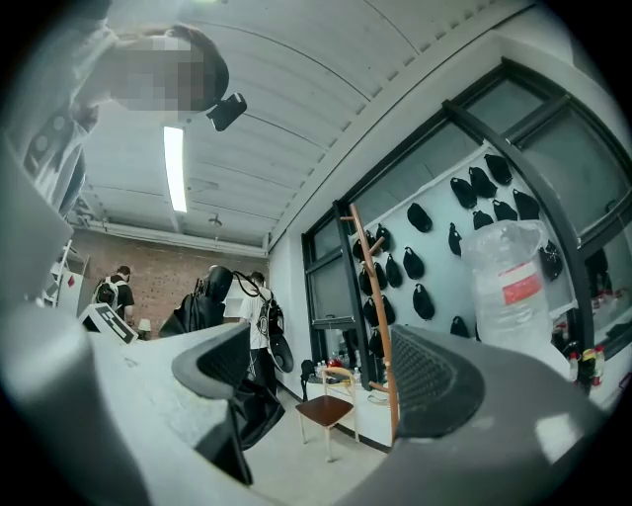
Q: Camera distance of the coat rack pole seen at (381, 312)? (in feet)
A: 2 ft
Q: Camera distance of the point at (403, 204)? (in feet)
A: 4 ft
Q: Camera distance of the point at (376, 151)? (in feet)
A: 4 ft
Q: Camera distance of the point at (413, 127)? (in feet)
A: 3 ft
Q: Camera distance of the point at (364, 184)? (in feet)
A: 5 ft
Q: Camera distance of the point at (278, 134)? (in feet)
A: 4 ft
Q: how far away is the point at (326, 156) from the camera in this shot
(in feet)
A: 5 ft
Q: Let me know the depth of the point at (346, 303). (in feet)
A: 5 ft
